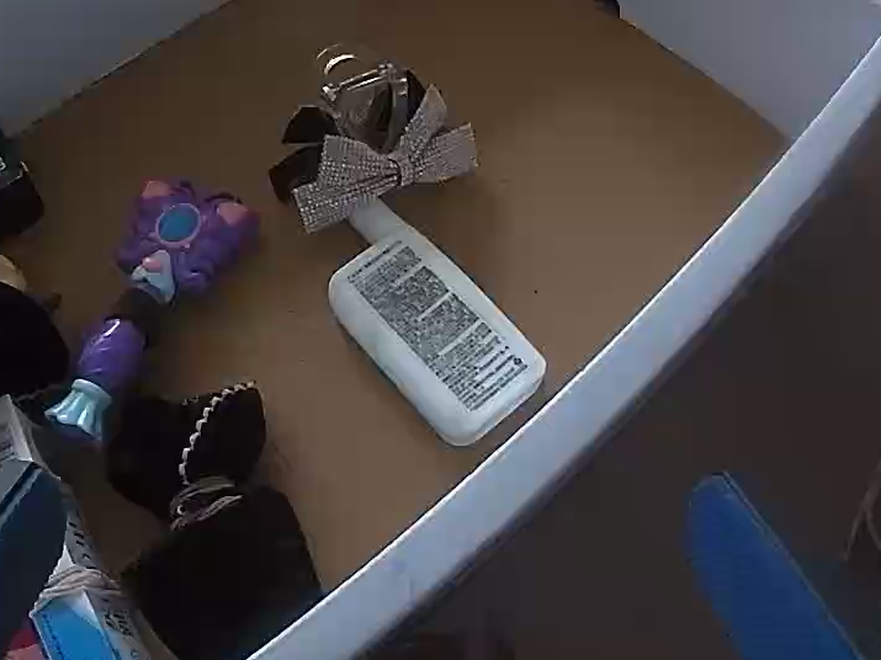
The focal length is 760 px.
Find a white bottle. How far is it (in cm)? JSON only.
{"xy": [429, 328], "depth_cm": 28.5}
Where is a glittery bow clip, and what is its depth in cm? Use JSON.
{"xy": [354, 171], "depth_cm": 30.2}
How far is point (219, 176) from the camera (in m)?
0.347
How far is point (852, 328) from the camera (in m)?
0.294
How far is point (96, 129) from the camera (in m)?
0.366
